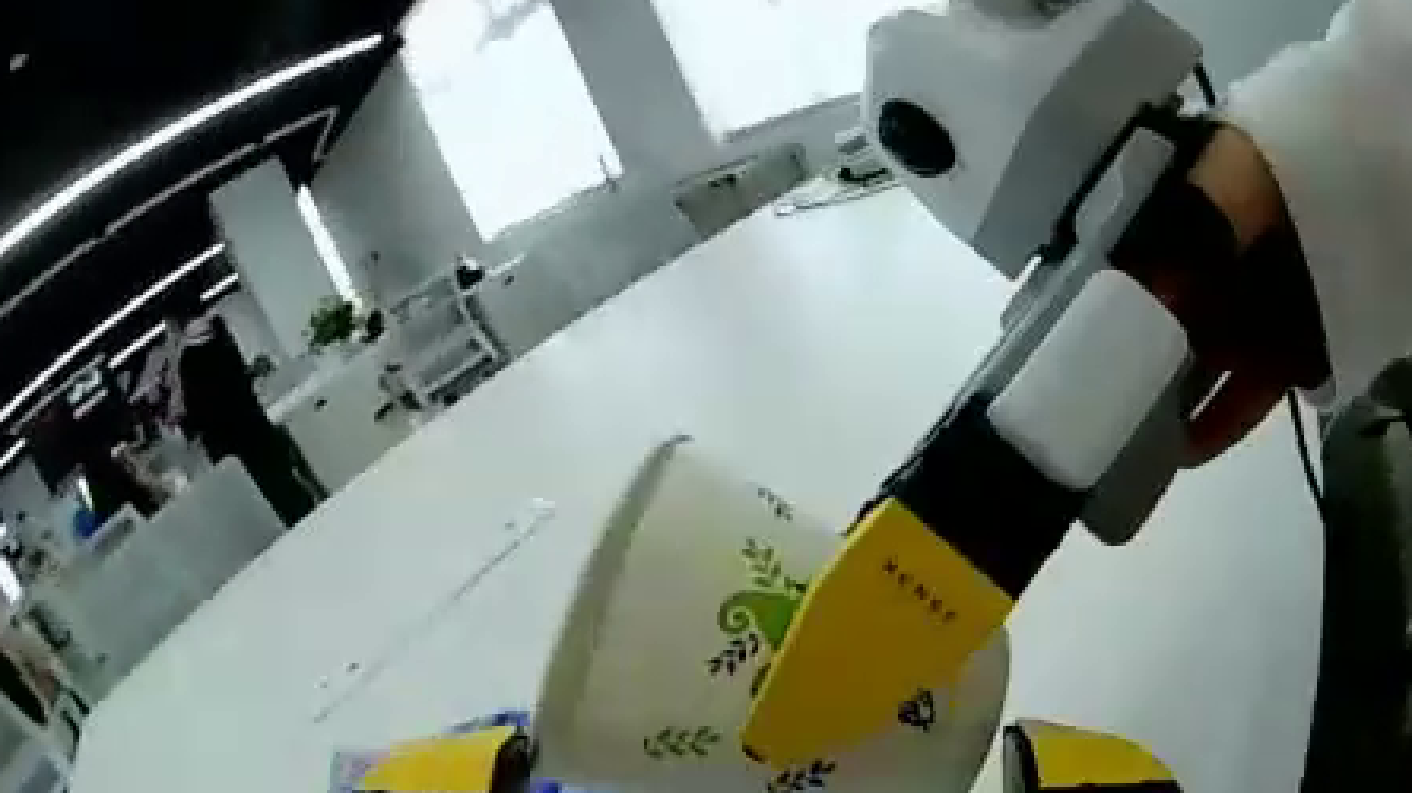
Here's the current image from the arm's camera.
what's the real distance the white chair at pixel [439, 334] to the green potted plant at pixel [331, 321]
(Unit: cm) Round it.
about 72cm
